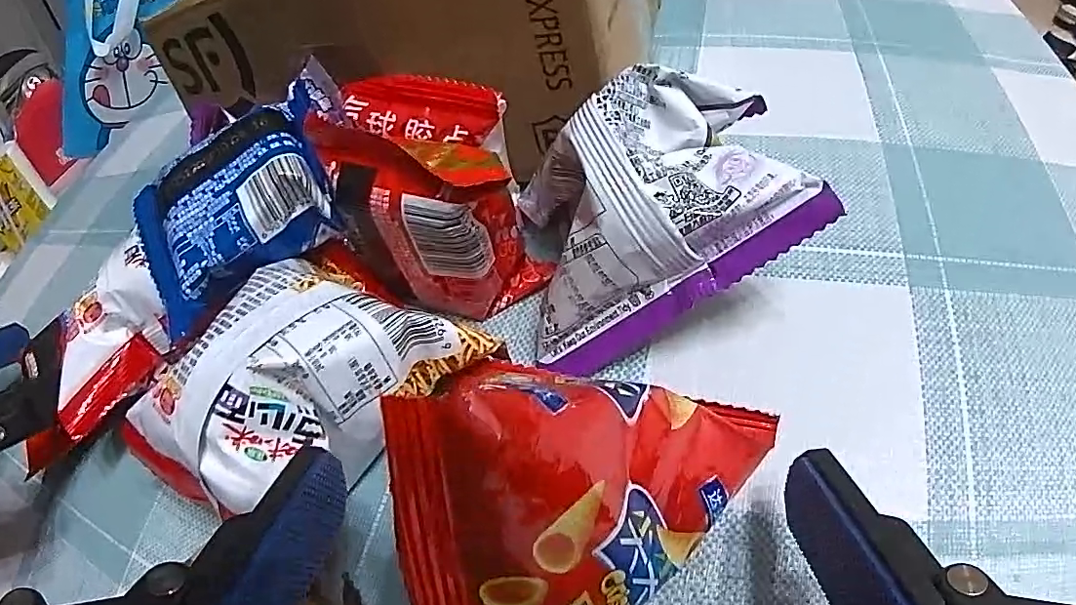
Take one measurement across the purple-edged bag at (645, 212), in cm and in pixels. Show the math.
Real size: about 6.2 cm
Edge pixels: (579, 110), (700, 298)
Apparent size = sqrt((700 - 579)^2 + (298 - 110)^2) = 224 px
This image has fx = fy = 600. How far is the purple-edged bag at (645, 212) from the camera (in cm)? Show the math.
Depth = focal length * real size / apparent size = 600 * 6.2 / 224 = 16.6 cm
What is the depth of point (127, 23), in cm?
51.9
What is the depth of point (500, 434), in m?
0.091
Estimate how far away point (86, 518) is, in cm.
17.7
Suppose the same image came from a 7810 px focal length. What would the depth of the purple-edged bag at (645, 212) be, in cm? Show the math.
Depth = focal length * real size / apparent size = 7810 * 6.2 / 224 = 216.2 cm
